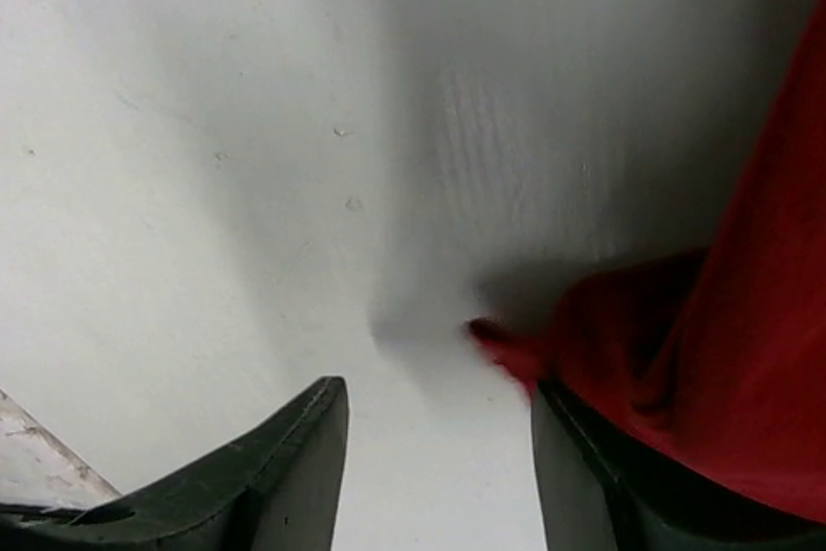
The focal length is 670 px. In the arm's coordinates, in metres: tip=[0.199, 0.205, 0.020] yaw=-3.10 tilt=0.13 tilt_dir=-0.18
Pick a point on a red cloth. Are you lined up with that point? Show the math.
Red cloth: pixel (803, 365)
Where the gripper would land: (446, 333)
Error right in the picture ≈ 0.068 m
Error up in the picture ≈ 0.024 m, ignoring height (the point only appears below the landing spot because of the viewpoint)
Picture right, in the arm's axes = (cos(yaw), sin(yaw)) = (cos(-3.10), sin(-3.10)) = (-0.999, -0.042)
Picture up, in the arm's axes = (-sin(yaw), cos(yaw)) = (0.042, -0.999)
Move = error right × picture right + error up × picture up = 0.068 × (-0.999, -0.042) + 0.024 × (0.042, -0.999) = (-0.067, -0.027) m
Target = tip + move = (0.199, 0.205) + (-0.067, -0.027) = (0.132, 0.178) m
Distance to move = √((-0.067)² + (-0.027)²) = 0.072 m
Lined up (within 0.02 m)? 0.072 ≥ 0.02, so no
